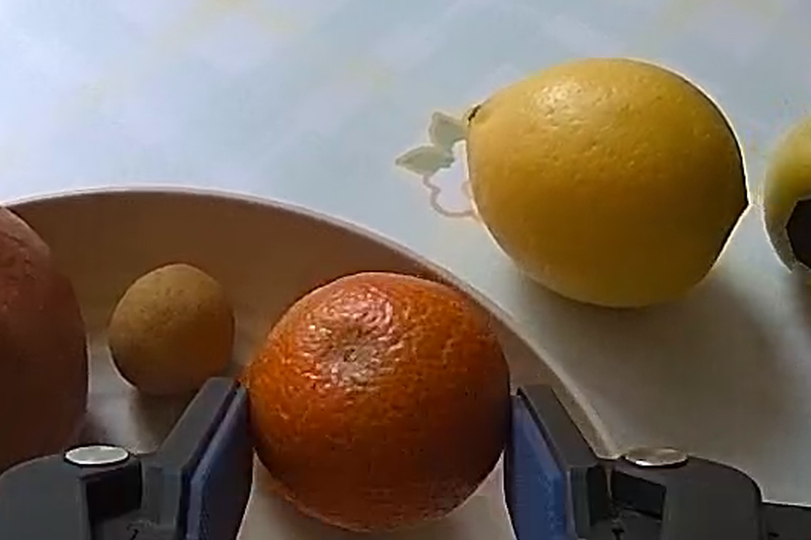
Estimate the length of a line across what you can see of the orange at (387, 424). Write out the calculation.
True span ≈ 3.6 cm
Edges: (352, 273), (412, 527)
Span in the image = √((412 - 352)² + (527 - 273)²) = 261 px
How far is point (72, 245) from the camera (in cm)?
24.1
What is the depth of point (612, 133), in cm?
23.3
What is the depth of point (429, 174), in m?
0.294
